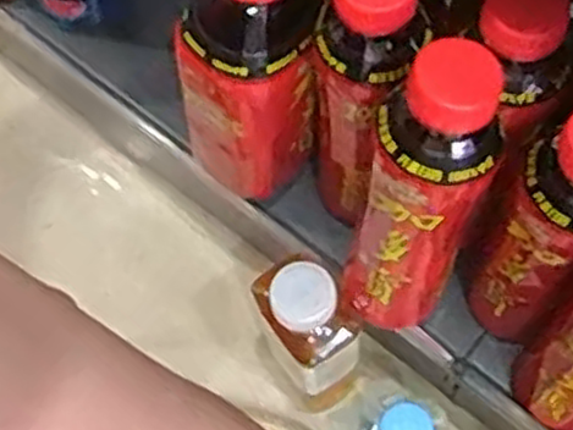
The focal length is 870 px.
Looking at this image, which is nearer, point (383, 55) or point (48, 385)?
point (48, 385)

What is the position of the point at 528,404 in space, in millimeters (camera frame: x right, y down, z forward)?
(146, 115, 525)

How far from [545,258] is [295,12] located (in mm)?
180

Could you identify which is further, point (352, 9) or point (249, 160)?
point (249, 160)

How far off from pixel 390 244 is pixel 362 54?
101 mm

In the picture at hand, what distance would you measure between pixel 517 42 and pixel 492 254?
0.137m

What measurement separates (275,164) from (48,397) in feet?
1.164

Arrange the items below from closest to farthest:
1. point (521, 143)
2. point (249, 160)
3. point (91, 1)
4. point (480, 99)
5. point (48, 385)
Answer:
point (48, 385) → point (480, 99) → point (521, 143) → point (249, 160) → point (91, 1)

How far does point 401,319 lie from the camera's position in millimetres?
551

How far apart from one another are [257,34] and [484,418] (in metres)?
0.366

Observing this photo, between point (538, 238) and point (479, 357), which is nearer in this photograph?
point (538, 238)

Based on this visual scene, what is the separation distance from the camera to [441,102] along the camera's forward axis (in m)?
0.361

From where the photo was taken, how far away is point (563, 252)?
0.410 m

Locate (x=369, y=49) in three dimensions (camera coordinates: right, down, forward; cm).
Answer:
(4.1, -8.2, 42.9)

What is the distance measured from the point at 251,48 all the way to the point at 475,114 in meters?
0.140

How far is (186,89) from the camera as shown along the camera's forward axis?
51.4cm

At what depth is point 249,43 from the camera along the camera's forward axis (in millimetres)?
454

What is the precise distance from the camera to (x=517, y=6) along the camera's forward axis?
39.9cm

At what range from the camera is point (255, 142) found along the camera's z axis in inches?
20.79

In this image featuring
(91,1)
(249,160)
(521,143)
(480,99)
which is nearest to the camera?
(480,99)

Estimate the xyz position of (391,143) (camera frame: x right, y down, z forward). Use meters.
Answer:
(0.048, -0.033, 0.395)

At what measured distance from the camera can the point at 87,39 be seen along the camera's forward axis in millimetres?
693

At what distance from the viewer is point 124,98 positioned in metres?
0.651
